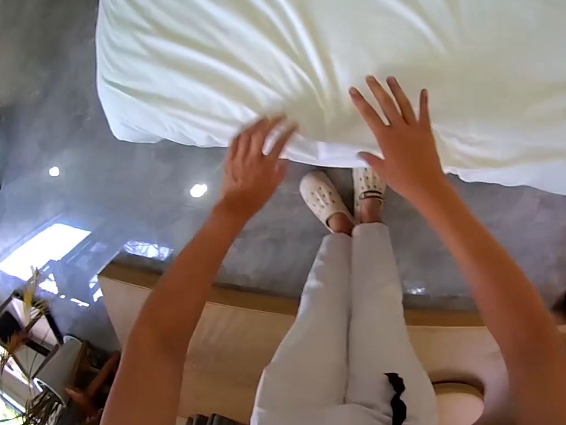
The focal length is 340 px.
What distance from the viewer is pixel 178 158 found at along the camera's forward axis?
4.109ft

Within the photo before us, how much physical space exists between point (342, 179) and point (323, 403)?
0.775 m

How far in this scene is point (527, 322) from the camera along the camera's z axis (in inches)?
11.19

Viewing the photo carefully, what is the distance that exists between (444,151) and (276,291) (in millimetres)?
1073

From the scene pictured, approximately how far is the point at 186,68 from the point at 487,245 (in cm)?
54.7

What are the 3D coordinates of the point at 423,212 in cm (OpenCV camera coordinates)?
(18.5, 0.1, 41.6)

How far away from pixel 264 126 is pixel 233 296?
3.533 feet

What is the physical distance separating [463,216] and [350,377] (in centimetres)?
45.3

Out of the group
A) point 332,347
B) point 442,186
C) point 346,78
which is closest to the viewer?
point 442,186

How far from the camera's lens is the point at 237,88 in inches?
21.28

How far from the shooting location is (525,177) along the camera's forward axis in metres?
0.526

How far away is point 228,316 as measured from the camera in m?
1.380

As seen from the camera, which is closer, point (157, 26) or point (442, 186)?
point (442, 186)

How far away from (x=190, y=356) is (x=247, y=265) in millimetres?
655

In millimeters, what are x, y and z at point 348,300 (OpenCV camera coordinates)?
(166, 232, 852)

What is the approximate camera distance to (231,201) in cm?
50.4

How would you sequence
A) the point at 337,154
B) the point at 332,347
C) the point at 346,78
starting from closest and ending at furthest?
the point at 346,78
the point at 337,154
the point at 332,347

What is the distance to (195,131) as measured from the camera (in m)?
0.634

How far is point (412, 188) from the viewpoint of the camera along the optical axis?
0.423 metres

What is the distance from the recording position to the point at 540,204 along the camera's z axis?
107.7cm

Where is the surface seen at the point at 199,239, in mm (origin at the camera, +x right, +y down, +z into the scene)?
(-118, 38, 467)

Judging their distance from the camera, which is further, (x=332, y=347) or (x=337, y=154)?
(x=332, y=347)

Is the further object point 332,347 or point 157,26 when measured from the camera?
point 332,347
